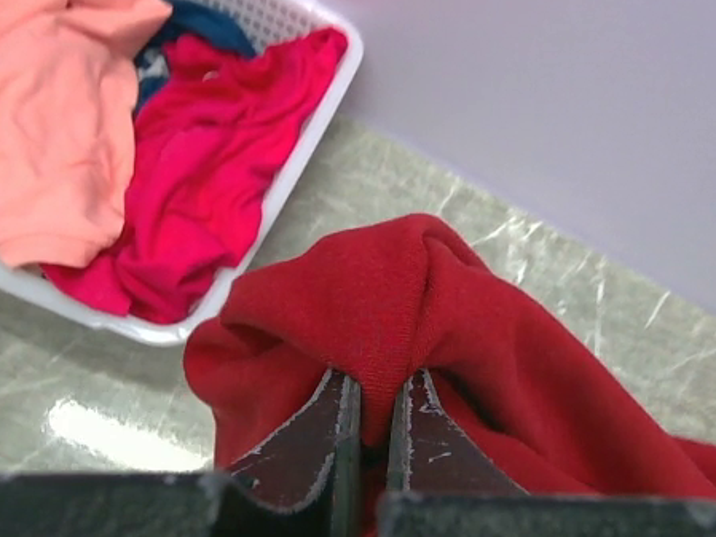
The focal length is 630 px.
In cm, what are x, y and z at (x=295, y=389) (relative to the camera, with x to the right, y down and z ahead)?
(-1.3, 2.6, 13.6)

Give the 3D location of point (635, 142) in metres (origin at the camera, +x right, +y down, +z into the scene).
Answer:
(0.256, -0.116, 0.558)

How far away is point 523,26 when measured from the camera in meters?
0.51

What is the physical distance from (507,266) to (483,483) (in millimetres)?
598

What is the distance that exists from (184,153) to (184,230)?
0.07 metres

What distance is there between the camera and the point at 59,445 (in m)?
0.48

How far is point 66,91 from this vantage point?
1.581 ft

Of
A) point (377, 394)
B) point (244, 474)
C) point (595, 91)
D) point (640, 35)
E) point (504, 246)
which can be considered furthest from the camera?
point (504, 246)

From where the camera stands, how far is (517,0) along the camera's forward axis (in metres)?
0.50

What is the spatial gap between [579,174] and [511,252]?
10.8 centimetres

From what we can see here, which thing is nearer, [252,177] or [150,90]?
[252,177]

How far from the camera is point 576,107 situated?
55.5 cm

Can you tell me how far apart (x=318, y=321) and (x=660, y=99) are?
0.49 metres

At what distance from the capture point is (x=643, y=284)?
0.70 meters

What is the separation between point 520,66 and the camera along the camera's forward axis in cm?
54.7

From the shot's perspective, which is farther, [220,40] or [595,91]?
[220,40]

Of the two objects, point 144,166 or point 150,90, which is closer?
point 144,166

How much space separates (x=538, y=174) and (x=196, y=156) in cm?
34.7

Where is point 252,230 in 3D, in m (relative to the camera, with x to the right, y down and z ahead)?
(-0.076, -0.027, 0.467)

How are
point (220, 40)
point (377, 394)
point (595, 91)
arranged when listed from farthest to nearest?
point (220, 40), point (595, 91), point (377, 394)

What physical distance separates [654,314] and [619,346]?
0.07m

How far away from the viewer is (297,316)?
13.4 cm

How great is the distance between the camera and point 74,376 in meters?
0.51
